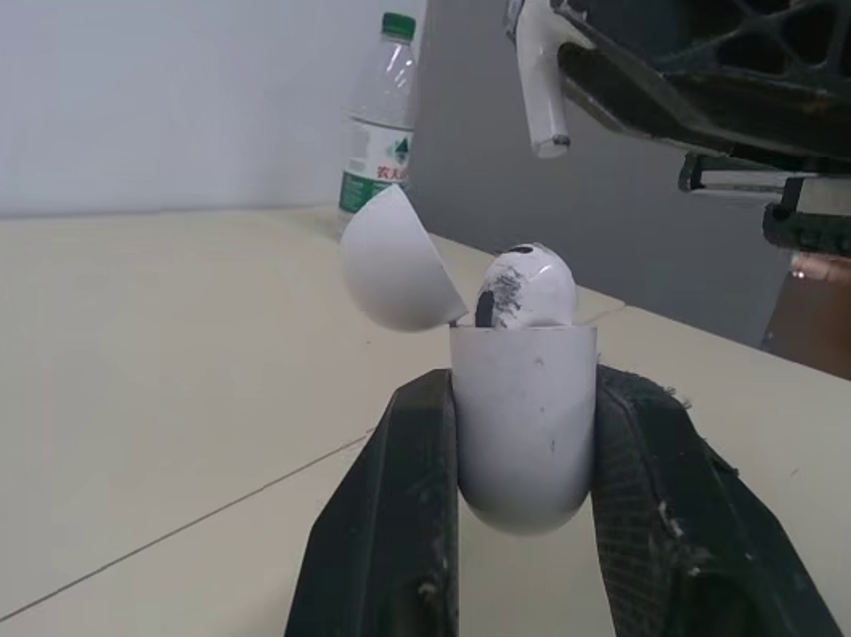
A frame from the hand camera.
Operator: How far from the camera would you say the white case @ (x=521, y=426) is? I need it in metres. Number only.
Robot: 0.079
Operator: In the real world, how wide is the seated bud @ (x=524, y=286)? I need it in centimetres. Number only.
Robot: 1.2
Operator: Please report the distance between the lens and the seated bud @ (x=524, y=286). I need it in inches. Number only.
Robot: 3.2
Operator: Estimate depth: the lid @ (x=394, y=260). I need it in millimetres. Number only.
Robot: 90
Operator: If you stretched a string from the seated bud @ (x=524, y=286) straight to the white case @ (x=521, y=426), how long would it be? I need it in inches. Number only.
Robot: 0.7
